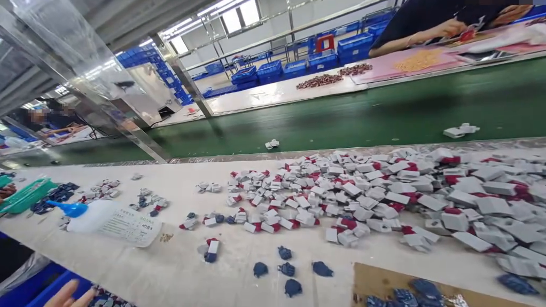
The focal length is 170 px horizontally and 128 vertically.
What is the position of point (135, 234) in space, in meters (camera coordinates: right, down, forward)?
(-0.261, 0.206, 0.264)

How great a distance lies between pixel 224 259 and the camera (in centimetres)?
26.3

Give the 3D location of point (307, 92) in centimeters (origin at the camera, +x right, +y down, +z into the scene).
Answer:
(13.7, -34.9, 79.9)

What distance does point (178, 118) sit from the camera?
1.013 m

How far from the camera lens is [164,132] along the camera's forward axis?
965 mm

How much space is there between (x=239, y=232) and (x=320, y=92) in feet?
2.443

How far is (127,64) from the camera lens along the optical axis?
7.711 ft

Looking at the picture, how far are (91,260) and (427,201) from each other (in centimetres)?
63.4

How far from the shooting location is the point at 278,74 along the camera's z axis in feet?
11.540

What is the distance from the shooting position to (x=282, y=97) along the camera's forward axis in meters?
0.813

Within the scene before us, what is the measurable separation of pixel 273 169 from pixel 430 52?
3.092 ft

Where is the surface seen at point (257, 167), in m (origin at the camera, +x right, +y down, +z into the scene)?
(-0.041, 0.047, 0.430)

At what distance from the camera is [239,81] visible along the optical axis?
3357 millimetres

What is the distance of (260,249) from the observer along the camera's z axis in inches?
10.63

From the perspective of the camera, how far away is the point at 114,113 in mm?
384

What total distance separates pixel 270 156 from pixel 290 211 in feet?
0.709

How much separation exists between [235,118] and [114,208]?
2.255 ft

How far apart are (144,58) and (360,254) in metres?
3.596
